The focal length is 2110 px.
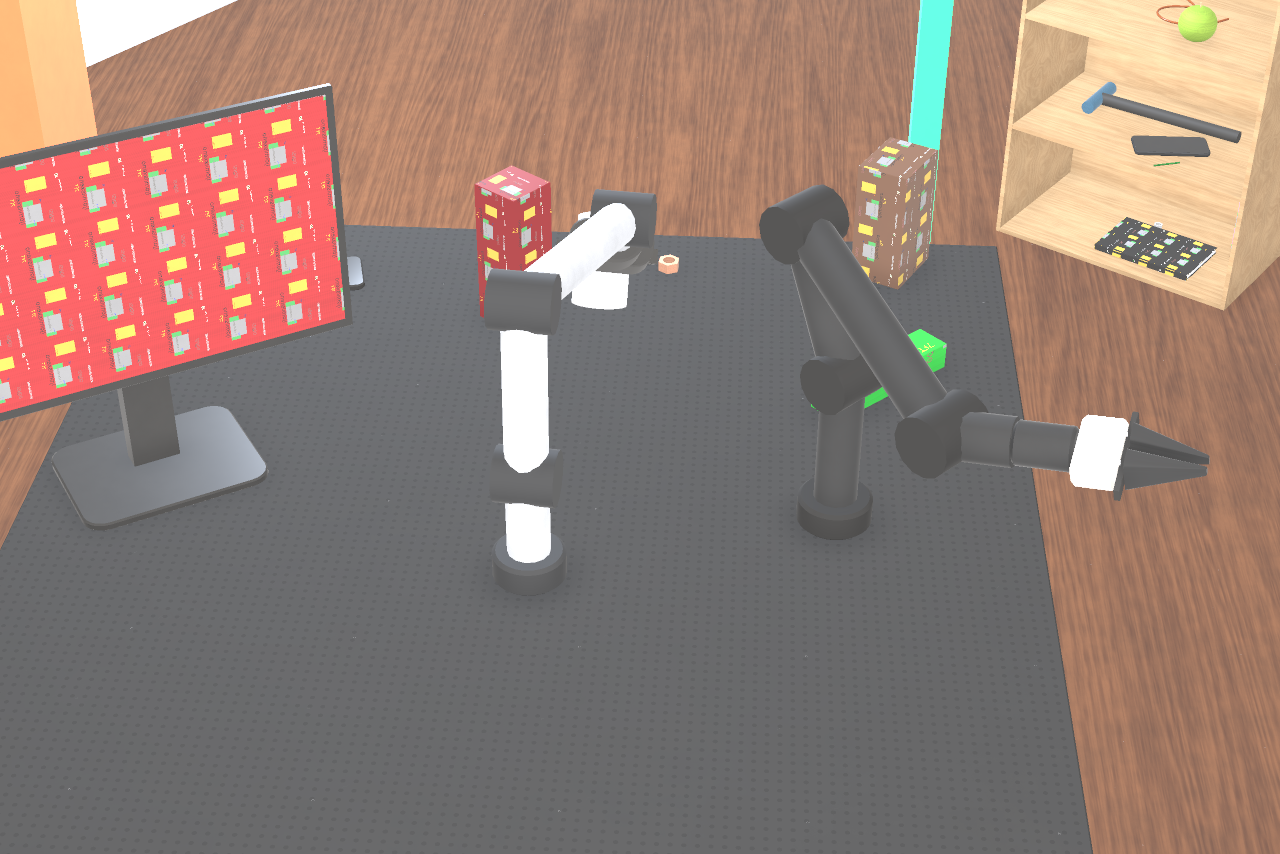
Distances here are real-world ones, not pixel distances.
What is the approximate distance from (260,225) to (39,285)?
0.824 feet

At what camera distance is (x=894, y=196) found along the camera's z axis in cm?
273.5

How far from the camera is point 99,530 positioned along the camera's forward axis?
2.38 m

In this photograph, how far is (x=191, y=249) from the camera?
233.6 cm

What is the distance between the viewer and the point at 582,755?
208.9 cm

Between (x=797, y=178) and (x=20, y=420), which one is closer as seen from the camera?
(x=20, y=420)

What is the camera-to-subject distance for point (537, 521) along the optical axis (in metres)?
2.25

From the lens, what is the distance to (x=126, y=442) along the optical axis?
97.00 inches

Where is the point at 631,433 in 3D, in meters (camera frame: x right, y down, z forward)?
(-0.010, 0.008, 2.537)

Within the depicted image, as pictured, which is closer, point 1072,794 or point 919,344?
point 1072,794

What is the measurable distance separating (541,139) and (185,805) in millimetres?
2866

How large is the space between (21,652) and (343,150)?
8.504ft

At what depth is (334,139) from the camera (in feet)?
7.72

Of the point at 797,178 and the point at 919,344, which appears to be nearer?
the point at 919,344

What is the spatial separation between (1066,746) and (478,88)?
122.94 inches

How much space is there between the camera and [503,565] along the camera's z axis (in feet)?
7.47

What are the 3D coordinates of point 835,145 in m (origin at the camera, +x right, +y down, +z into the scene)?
(0.434, -0.625, 4.690)
